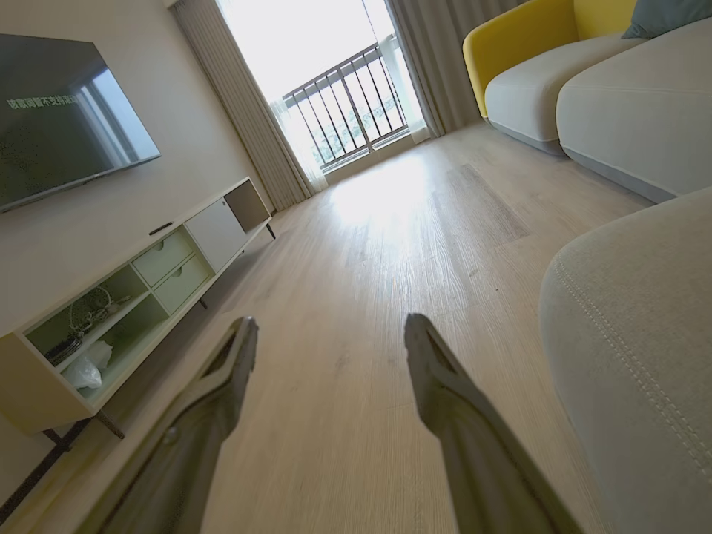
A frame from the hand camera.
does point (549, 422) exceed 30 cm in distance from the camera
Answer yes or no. yes
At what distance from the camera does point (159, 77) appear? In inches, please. around 97.2 in
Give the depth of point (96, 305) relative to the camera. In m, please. around 1.325 m
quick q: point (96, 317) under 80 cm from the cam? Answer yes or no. no
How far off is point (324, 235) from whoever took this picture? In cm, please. around 215.5 cm
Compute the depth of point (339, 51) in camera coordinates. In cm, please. around 311.6 cm
